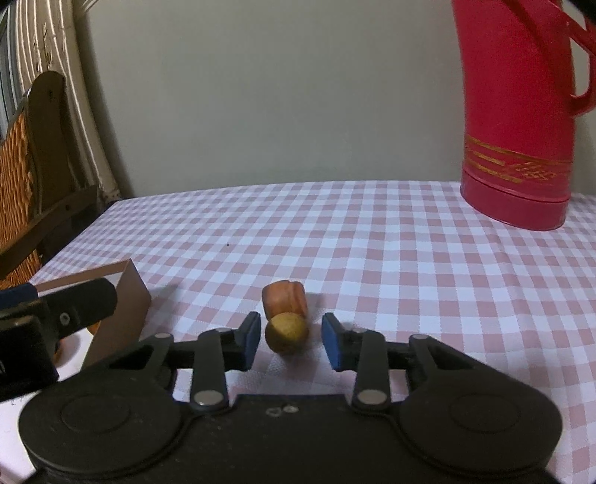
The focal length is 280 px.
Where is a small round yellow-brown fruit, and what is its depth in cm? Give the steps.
Location: (286, 331)
Edges: (286, 312), (286, 354)
Size in pixels = 354 - 312 = 42 px
Physical size ≈ 2.5 cm
Distance from the camera = focal length · physical size / size in pixels = 280 · 2.5 / 42 = 16.7 cm
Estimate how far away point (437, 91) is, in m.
0.288
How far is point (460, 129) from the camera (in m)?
0.305
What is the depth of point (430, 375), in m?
0.062
